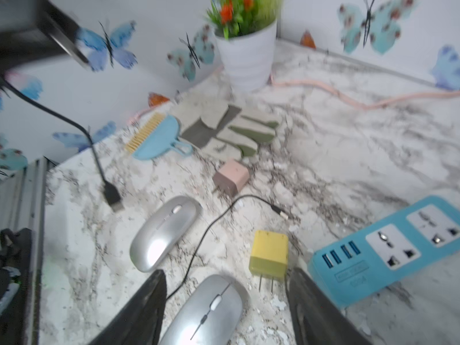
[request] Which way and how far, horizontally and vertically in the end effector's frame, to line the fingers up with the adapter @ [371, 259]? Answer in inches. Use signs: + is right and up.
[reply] +5.7, -2.7
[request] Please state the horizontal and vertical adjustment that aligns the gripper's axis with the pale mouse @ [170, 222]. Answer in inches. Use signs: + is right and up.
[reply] -3.0, -3.7
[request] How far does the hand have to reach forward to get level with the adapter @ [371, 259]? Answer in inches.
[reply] 2.9
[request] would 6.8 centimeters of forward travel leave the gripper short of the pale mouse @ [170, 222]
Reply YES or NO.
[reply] YES.
